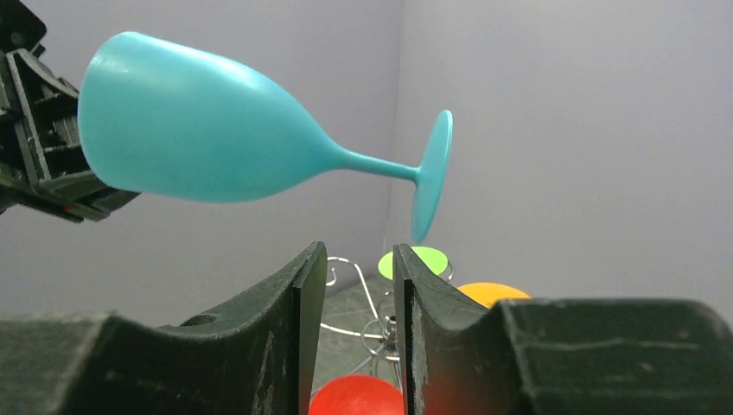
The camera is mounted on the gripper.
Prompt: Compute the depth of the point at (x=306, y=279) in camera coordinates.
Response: Approximately 10.4 cm.

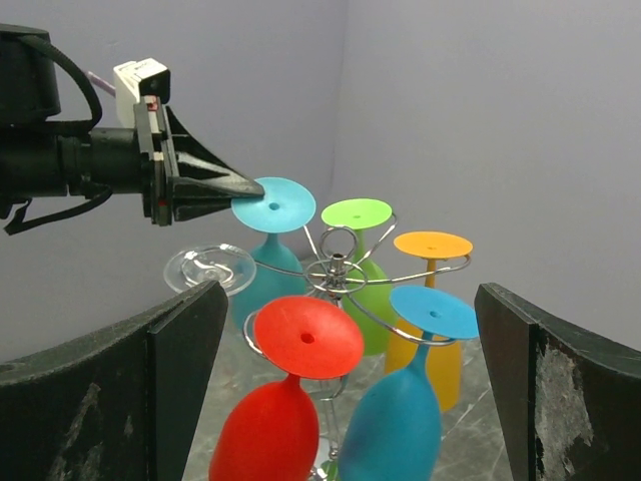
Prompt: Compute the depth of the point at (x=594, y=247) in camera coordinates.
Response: Approximately 63.1 cm.

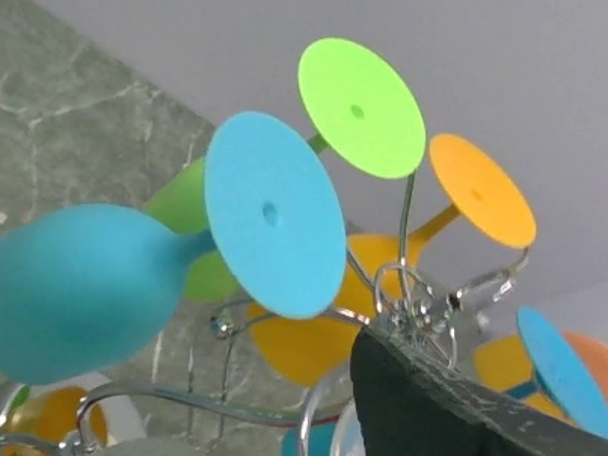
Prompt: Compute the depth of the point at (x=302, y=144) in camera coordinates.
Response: Approximately 25.5 cm.

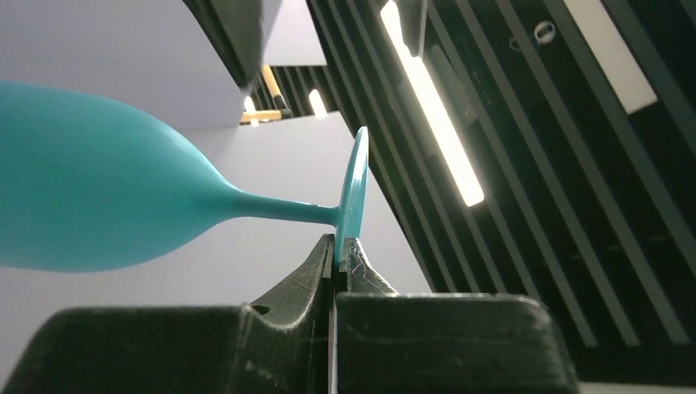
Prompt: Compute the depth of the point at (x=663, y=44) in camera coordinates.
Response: Approximately 129.1 cm.

